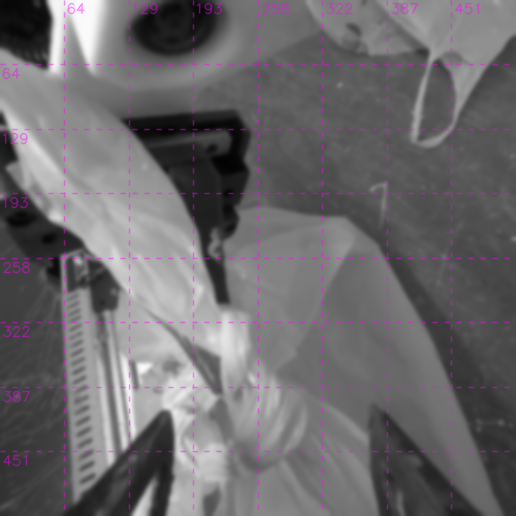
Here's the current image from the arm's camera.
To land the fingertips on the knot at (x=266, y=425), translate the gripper 4 millimetres left, 2 millimetres down and 1 millimetre forward.
